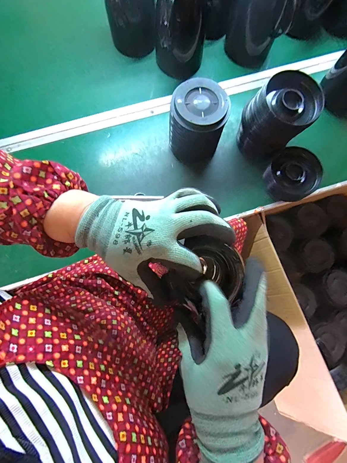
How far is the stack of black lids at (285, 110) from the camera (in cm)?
52.7
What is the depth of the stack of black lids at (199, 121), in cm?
53.6
